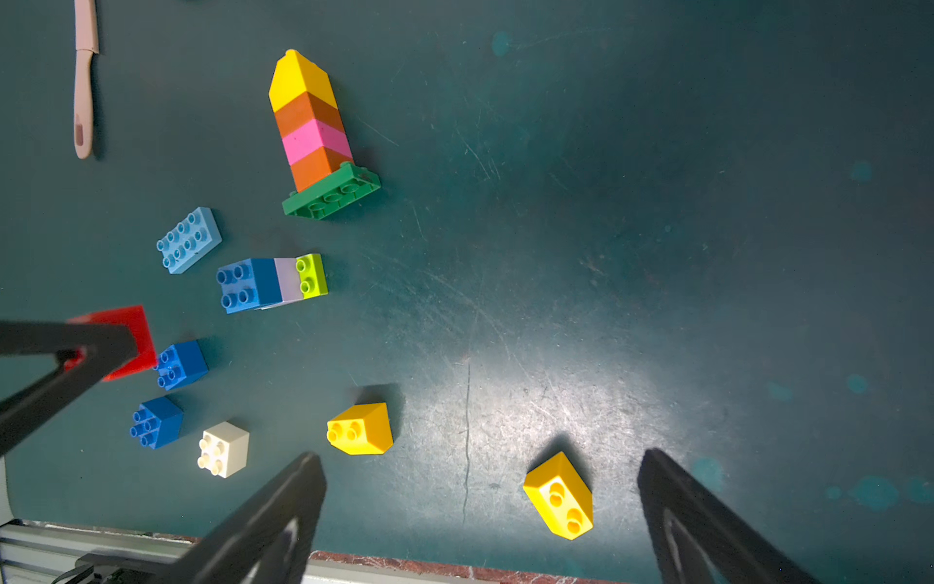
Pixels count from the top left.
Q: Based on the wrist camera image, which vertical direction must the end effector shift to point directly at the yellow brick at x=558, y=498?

Down

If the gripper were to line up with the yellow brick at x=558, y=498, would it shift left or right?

Right

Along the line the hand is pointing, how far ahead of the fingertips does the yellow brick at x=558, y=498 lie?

60 mm

